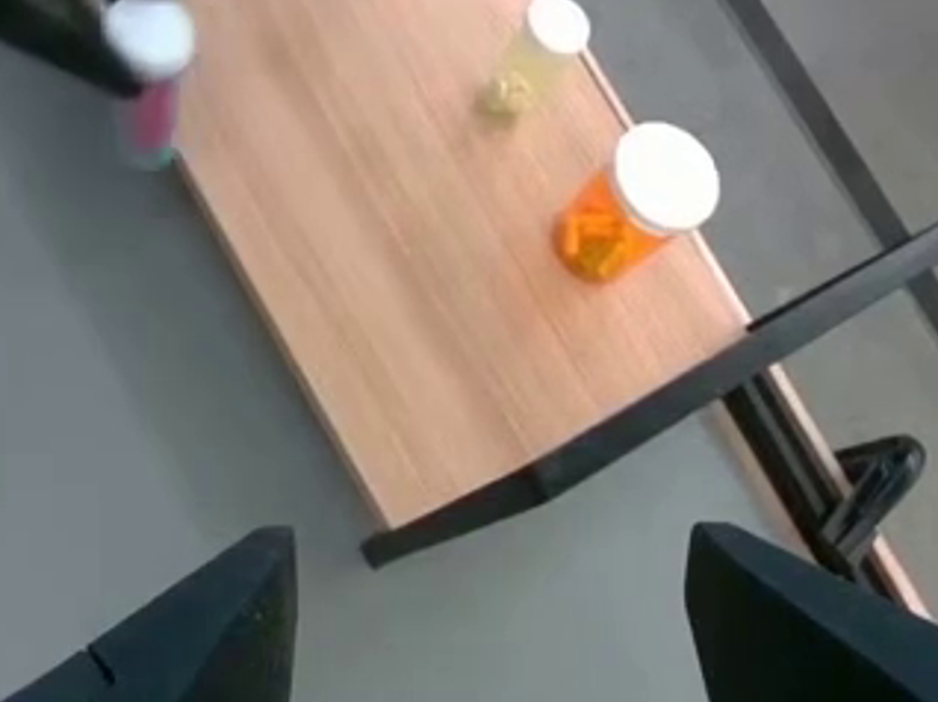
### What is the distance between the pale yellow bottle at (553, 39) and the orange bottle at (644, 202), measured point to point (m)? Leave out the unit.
0.075

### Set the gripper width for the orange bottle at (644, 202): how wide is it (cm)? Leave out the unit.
3.7

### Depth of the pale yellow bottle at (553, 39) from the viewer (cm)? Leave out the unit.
37.3

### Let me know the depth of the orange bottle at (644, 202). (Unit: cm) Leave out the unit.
36.1

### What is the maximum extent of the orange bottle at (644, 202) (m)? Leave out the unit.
0.073

